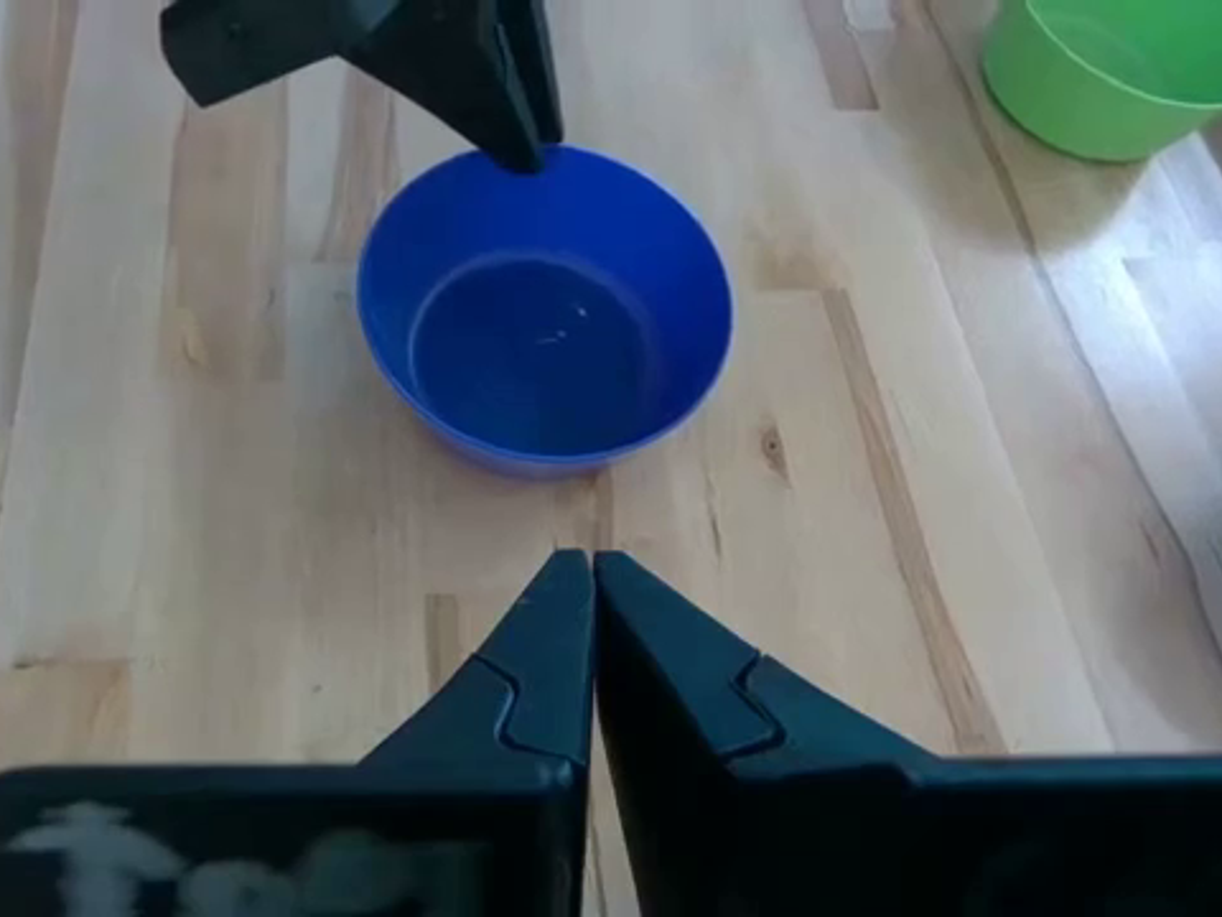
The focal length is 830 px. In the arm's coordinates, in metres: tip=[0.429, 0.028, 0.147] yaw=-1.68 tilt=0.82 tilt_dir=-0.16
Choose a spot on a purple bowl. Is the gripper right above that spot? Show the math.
Purple bowl: pixel (546, 304)
Going straight down, the gripper lands at: (534, 744)
Gap right in the image ~ 0.003 m
Gap up in the image ~ 0.153 m
Image right, in the arm's axes = (cos(yaw), sin(yaw)) = (cos(-1.68), sin(-1.68)) = (-0.109, -0.994)
Image up, in the arm's axes = (-sin(yaw), cos(yaw)) = (0.994, -0.109)
Move = gap right * image right + gap up * image up = 0.003 * (-0.109, -0.994) + 0.153 * (0.994, -0.109) = (0.152, -0.020) m
Goal = tip + move = (0.429, 0.028) + (0.152, -0.020) = (0.581, 0.008) m
Distance to move = sqrt(0.152**2 + (-0.020)**2) = 0.153 m
Lined up (within 0.02 m)? 0.153 >= 0.02, so no
